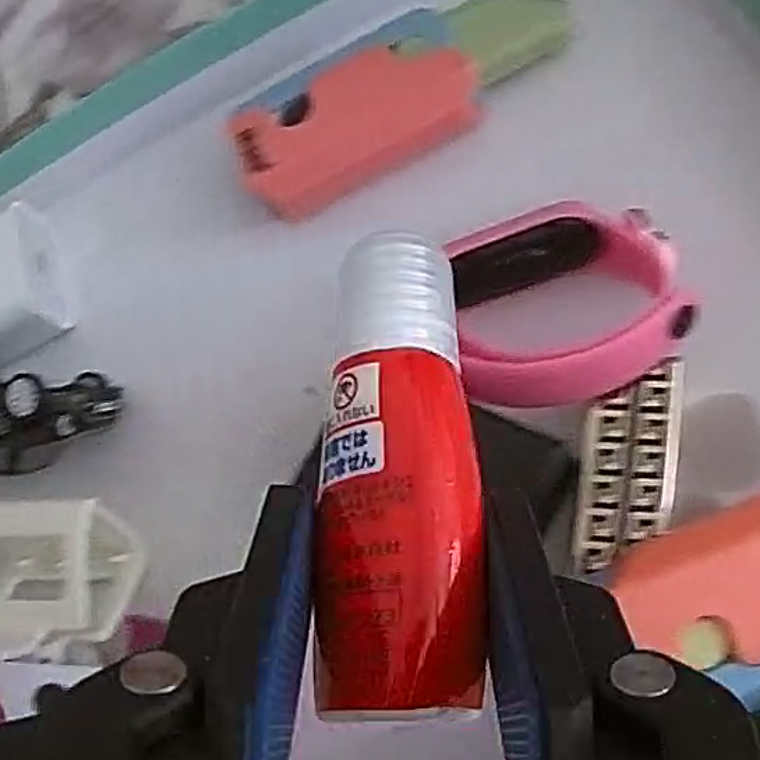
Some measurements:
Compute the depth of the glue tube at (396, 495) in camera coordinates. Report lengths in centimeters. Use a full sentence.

The distance from the camera to the glue tube at (396, 495) is 11.0cm.

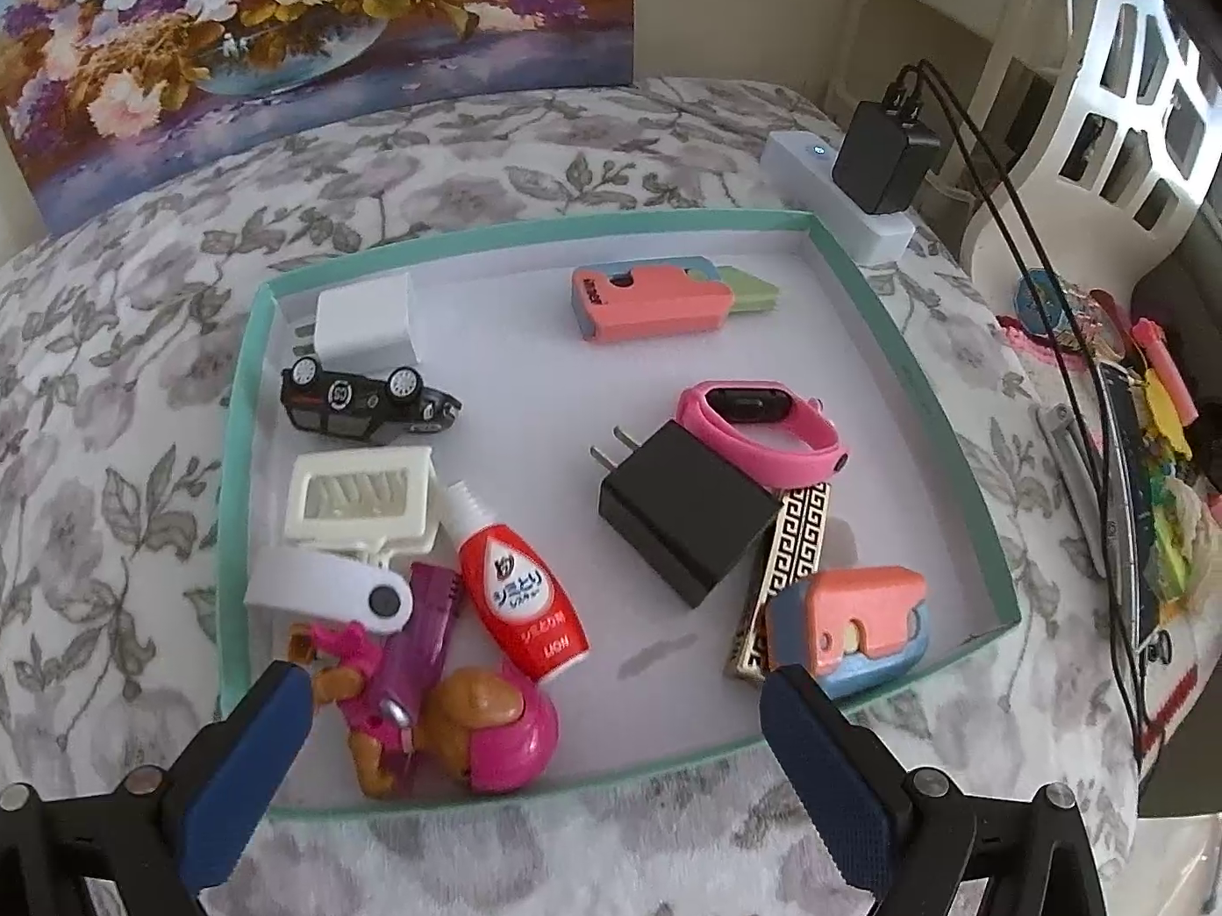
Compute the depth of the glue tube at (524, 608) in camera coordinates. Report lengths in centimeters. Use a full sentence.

The distance from the camera to the glue tube at (524, 608) is 16.5cm.

